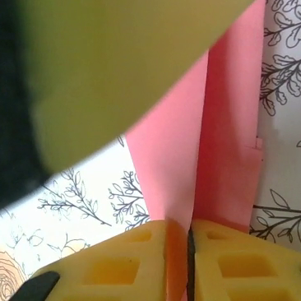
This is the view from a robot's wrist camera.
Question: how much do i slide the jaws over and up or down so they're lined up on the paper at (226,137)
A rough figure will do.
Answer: right by 0.01 meters, up by 0.03 meters

